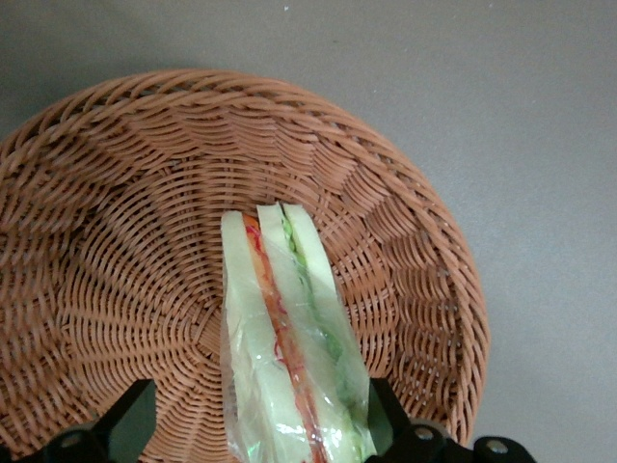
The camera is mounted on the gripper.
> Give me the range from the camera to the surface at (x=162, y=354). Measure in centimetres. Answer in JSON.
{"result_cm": 23.7}
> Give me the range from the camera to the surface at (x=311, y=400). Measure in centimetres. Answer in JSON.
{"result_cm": 14.2}
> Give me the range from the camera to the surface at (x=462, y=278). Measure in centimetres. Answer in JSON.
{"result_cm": 18.3}
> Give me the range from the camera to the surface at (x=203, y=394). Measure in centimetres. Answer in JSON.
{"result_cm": 24.0}
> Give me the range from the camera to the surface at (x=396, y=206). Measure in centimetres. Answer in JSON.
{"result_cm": 19.0}
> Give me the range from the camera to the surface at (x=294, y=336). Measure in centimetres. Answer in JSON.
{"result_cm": 15.6}
